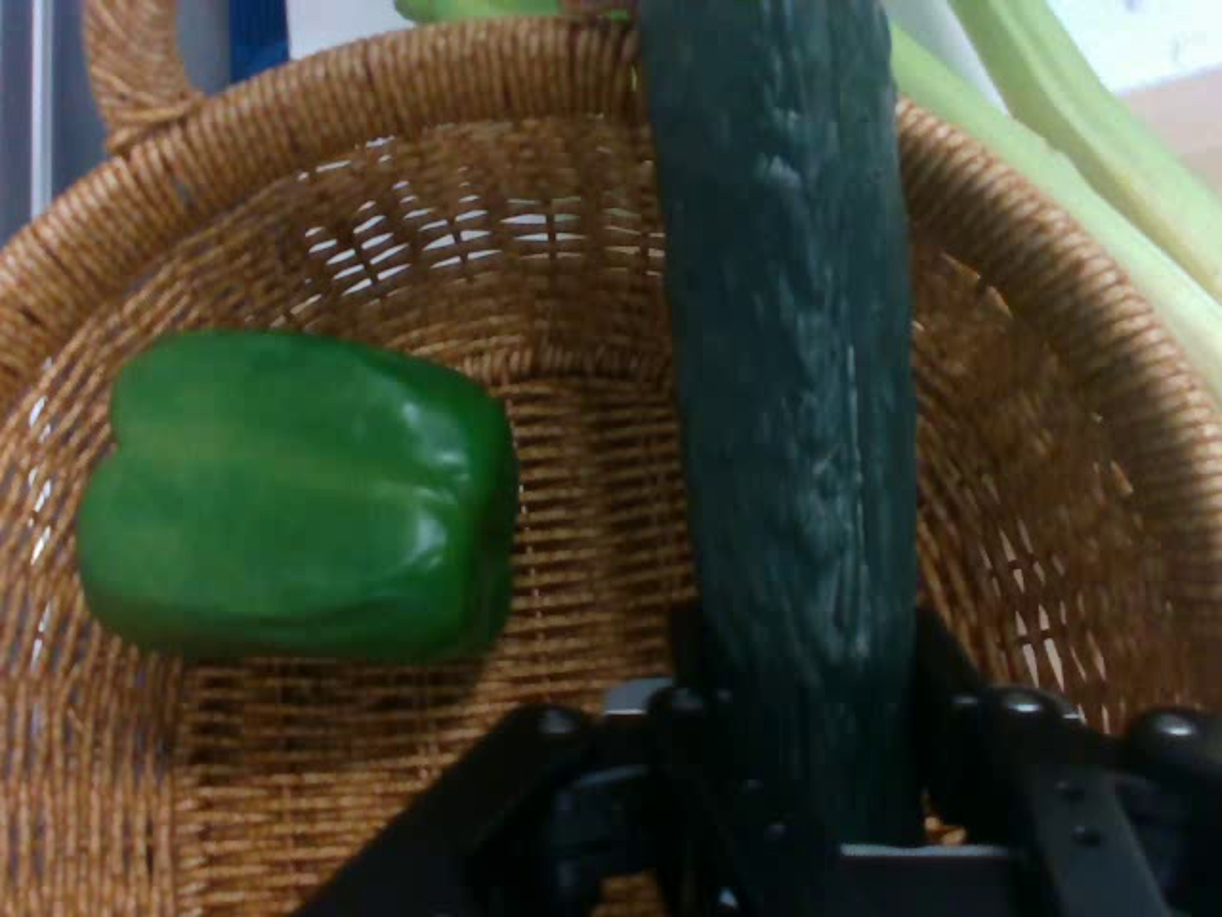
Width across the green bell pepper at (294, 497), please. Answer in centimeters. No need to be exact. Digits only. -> 8
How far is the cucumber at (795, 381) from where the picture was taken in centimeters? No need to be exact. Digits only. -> 15
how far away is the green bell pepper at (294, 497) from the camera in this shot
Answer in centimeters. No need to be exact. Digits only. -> 22
